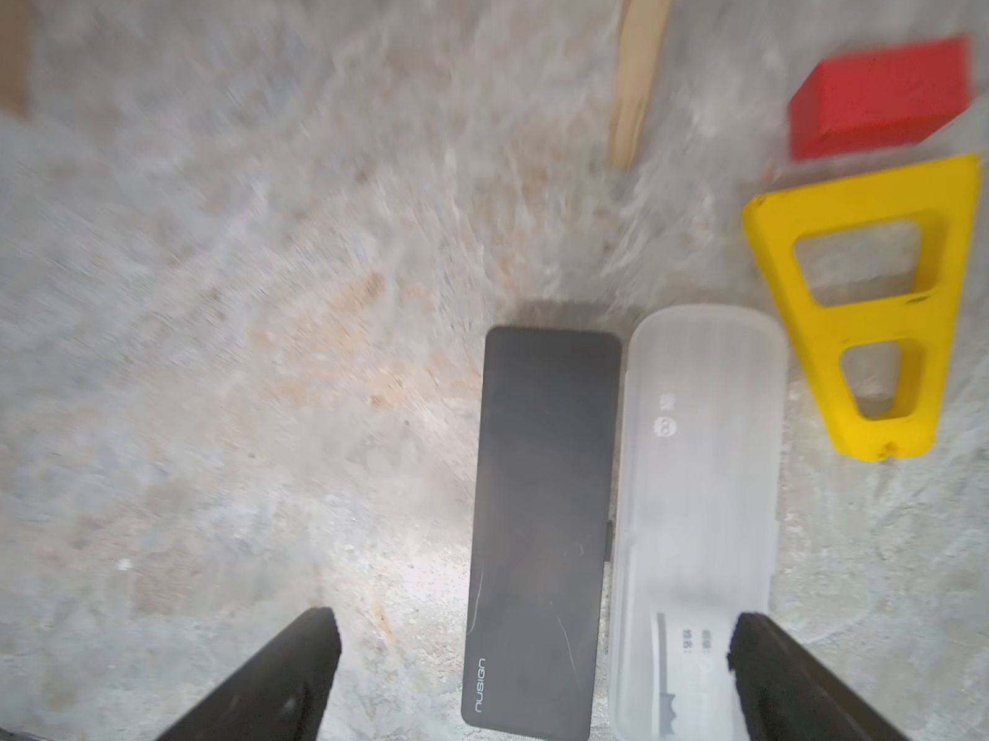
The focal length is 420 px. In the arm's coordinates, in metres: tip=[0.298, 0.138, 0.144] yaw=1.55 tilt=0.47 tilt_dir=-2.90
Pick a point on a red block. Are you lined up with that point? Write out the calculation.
Red block: at (877, 94)
Spot straight below the gripper: (564, 497)
Error right in the picture ≈ 0.135 m
Error up in the picture ≈ 0.173 m
Picture right, in the arm's axes = (cos(yaw), sin(yaw)) = (cos(1.55), sin(1.55)) = (0.021, 1.000)
Picture up, in the arm's axes = (-sin(yaw), cos(yaw)) = (-1.000, 0.021)
Move = error right × picture right + error up × picture up = 0.135 × (0.021, 1.000) + 0.173 × (-1.000, 0.021) = (-0.170, 0.139) m
Target = tip + move = (0.298, 0.138) + (-0.170, 0.139) = (0.128, 0.277) m
Distance to move = √((-0.170)² + 0.139²) = 0.220 m
Lined up (within 0.02 m)? 0.220 ≥ 0.02, so no
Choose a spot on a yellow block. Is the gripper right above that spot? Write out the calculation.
Yellow block: at (868, 307)
Spot straight below the gripper: (564, 497)
Error right in the picture ≈ 0.142 m
Error up in the picture ≈ 0.088 m
Picture right, in the arm's axes = (cos(yaw), sin(yaw)) = (cos(1.55), sin(1.55)) = (0.021, 1.000)
Picture up, in the arm's axes = (-sin(yaw), cos(yaw)) = (-1.000, 0.021)
Move = error right × picture right + error up × picture up = 0.142 × (0.021, 1.000) + 0.088 × (-1.000, 0.021) = (-0.085, 0.144) m
Target = tip + move = (0.298, 0.138) + (-0.085, 0.144) = (0.213, 0.282) m
Distance to move = √((-0.085)² + 0.144²) = 0.167 m
Lined up (within 0.02 m)? 0.167 ≥ 0.02, so no
